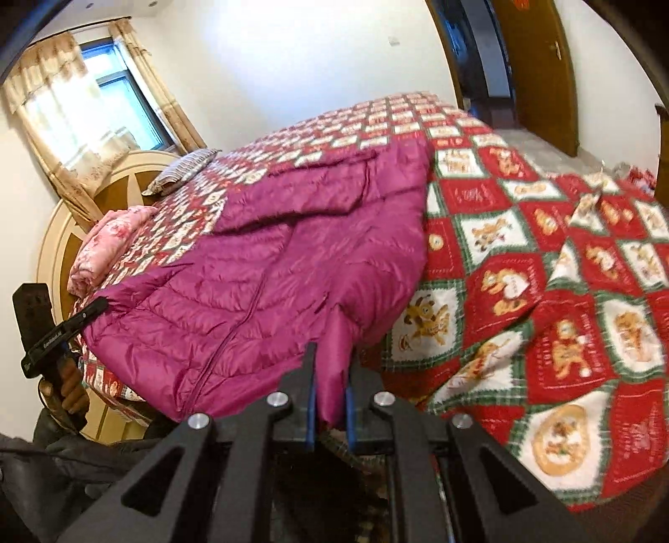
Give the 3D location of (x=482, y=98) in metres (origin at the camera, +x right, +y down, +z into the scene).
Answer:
(2.139, -2.572, 2.342)

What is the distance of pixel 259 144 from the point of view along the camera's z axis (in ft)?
4.139

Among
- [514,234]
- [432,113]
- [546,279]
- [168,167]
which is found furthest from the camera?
[168,167]

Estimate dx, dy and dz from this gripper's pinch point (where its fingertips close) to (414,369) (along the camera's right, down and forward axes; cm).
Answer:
(6.9, 3.2, 6.2)

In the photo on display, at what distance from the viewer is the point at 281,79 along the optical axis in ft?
5.807

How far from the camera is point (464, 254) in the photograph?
24.2 centimetres

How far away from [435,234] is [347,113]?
1.148 meters

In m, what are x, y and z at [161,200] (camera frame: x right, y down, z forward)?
(-1.172, -0.598, 1.463)

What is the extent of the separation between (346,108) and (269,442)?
5.243 ft

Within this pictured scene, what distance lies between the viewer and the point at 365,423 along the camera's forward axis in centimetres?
7.0

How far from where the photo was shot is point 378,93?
180.7cm

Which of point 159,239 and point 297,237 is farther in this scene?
point 159,239

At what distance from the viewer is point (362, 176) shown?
0.365m

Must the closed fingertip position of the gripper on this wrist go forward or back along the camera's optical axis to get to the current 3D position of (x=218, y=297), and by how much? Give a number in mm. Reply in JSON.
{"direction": "forward", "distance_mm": 164}

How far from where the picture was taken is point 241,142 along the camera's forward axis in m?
2.257

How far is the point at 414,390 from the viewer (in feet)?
0.590

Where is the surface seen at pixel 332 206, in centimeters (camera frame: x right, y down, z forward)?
(0.7, -11.0, 34.5)

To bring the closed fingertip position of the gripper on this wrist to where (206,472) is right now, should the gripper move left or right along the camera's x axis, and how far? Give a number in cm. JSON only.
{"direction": "left", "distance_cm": 3.4}

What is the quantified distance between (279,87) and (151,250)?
2.059 meters

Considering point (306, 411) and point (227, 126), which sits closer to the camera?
point (306, 411)

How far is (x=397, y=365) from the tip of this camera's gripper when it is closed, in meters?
0.095

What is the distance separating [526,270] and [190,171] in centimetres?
184.0

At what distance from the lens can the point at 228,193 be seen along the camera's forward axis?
2.446 feet

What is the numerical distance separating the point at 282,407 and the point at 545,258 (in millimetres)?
252

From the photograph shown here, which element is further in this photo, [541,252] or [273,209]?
[273,209]

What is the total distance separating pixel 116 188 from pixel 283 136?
120.1 centimetres

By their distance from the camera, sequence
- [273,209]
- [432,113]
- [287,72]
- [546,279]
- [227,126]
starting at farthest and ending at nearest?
[227,126] > [287,72] > [432,113] > [273,209] > [546,279]
